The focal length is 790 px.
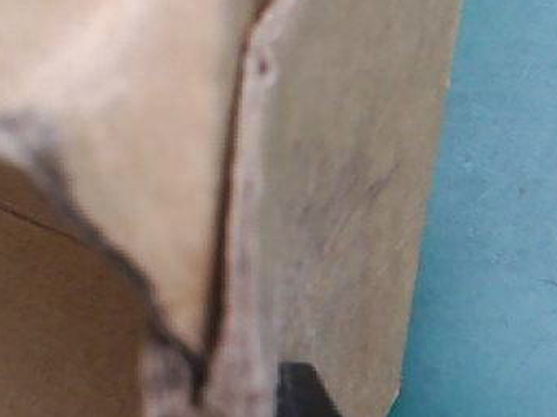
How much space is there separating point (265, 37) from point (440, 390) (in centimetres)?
20.0

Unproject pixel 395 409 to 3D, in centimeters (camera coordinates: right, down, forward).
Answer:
(3.9, 6.7, 26.4)

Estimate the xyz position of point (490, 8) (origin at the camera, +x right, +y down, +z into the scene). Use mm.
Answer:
(77, -73, 294)

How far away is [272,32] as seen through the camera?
87 mm

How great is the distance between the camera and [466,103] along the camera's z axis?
28.7cm

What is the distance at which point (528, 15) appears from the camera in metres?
0.291

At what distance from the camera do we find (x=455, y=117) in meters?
0.286

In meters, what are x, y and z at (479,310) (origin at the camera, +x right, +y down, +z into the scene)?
(0.067, 0.034, 0.267)

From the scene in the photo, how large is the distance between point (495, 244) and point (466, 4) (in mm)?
91

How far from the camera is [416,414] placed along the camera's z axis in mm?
262

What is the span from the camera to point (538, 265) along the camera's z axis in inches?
10.51

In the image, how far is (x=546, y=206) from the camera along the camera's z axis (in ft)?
0.891

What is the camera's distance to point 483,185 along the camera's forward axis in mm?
278

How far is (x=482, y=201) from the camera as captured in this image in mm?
277
